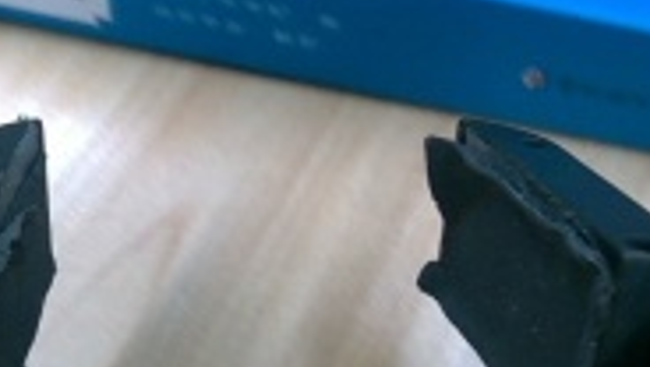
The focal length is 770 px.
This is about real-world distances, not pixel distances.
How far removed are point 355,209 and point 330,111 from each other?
0.020 meters

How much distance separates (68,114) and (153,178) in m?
0.021

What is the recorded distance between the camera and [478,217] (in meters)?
0.098

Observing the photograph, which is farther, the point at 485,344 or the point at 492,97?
the point at 492,97

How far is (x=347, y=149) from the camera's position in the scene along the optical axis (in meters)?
0.139

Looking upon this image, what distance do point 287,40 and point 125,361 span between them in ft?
0.200

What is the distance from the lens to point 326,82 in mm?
141

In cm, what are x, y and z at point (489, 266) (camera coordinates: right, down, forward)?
(1.9, 1.0, 9.7)

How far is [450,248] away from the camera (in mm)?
105

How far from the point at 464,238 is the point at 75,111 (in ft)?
0.246

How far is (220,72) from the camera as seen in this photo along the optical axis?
5.68 inches

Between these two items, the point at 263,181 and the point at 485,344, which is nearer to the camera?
the point at 485,344

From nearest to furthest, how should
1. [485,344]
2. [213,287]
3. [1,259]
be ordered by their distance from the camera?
[1,259] → [485,344] → [213,287]

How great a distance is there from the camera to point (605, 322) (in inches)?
3.10

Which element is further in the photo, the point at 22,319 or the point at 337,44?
the point at 337,44

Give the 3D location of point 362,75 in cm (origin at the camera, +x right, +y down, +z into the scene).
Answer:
(0.6, -1.9, 13.9)

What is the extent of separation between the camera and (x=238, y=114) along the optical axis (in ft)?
0.460

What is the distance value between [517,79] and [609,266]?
0.198 ft

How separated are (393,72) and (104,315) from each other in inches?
2.53

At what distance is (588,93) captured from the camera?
0.439ft

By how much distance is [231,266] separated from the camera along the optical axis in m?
0.126

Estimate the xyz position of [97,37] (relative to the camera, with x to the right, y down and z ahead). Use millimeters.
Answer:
(-43, -28, 140)

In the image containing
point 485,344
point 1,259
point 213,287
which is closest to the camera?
point 1,259
